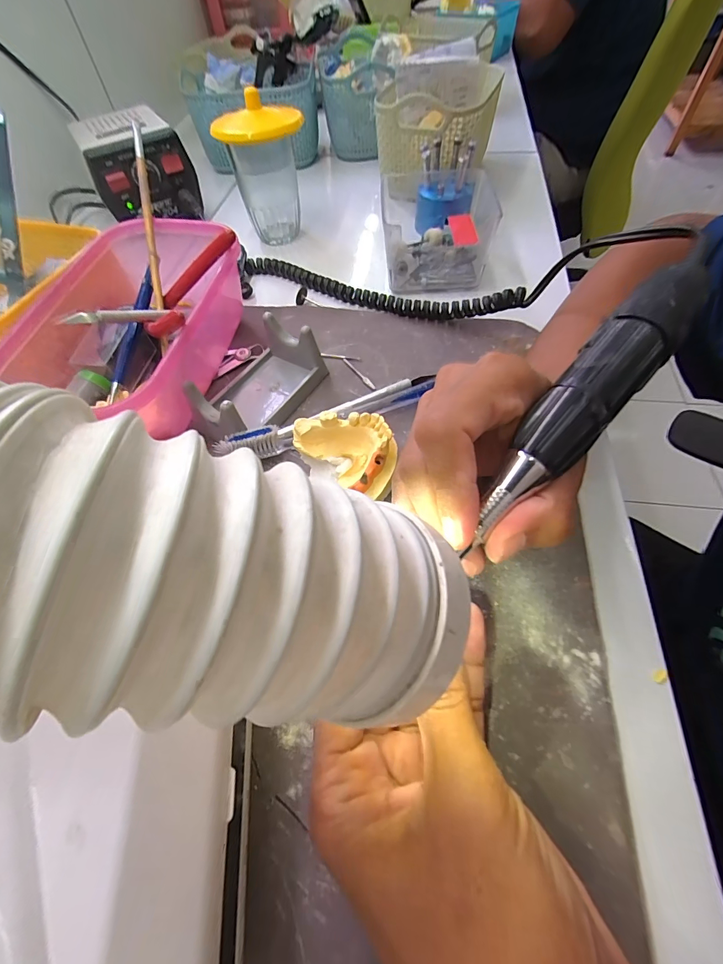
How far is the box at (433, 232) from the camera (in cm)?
36.2
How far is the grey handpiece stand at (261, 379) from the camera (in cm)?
27.7
